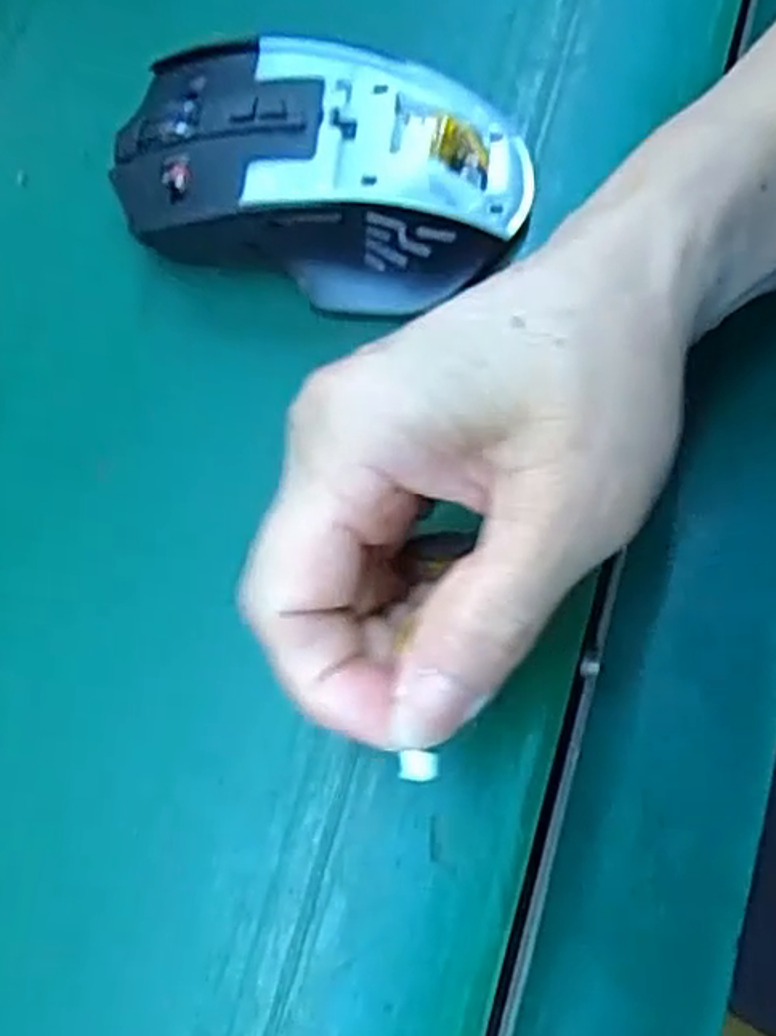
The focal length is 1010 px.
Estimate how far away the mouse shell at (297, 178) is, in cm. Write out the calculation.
Edge pixels: (139, 106), (518, 242)
Real size ≈ 11.3 cm
Size in the image = √((518 - 139)² + (242 - 106)²) = 403 px
Depth = focal length × real size / size in the image = 1010 × 11.3 / 403 = 28.3 cm
